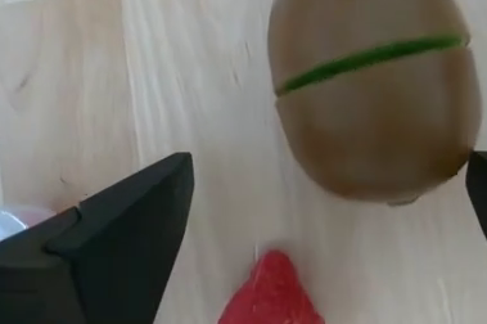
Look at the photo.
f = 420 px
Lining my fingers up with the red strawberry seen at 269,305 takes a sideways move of 0.017 m to the left.
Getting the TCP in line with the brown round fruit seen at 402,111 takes 0.016 m to the right and 0.018 m up.
